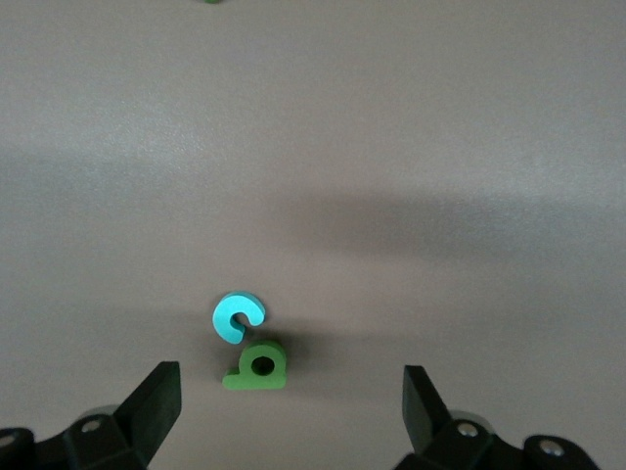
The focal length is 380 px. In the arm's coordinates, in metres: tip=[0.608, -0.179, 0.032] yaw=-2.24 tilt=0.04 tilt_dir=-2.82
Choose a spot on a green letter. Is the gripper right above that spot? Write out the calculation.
Green letter: pixel (258, 366)
Where the gripper would land: (294, 349)
Offset right in the image ≈ -0.020 m
Offset up in the image ≈ -0.009 m
Image right, in the arm's axes = (cos(yaw), sin(yaw)) = (cos(-2.24), sin(-2.24)) = (-0.620, -0.784)
Image up, in the arm's axes = (-sin(yaw), cos(yaw)) = (0.784, -0.620)
Move = offset right × image right + offset up × image up = -0.020 × (-0.620, -0.784) + (-0.009) × (0.784, -0.620) = (0.005, 0.021) m
Goal = tip + move = (0.608, -0.179) + (0.005, 0.021) = (0.613, -0.158) m
Length of the move = √(0.005² + 0.021²) = 0.022 m
Lined up (within 0.02 m)? 0.022 ≥ 0.02, so no
